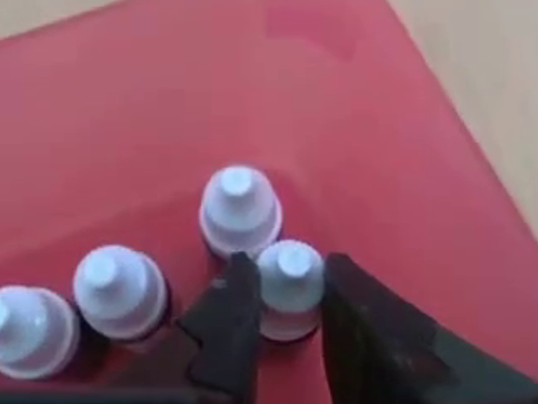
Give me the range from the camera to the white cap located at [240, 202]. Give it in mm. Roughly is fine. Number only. 102
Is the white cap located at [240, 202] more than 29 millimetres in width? nope
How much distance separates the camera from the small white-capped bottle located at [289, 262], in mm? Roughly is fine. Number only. 96
